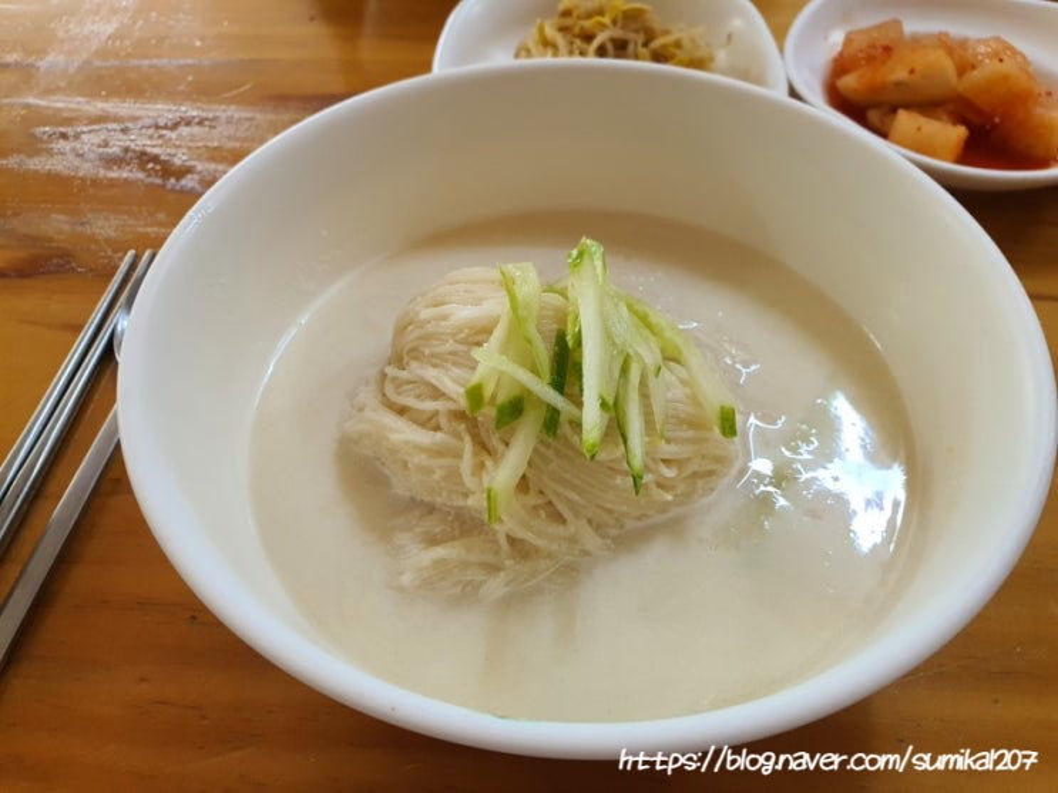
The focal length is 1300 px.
**Question:** What's the cucumber strip at (590, 342)'s width? [cm]
**Answer:** 0.6

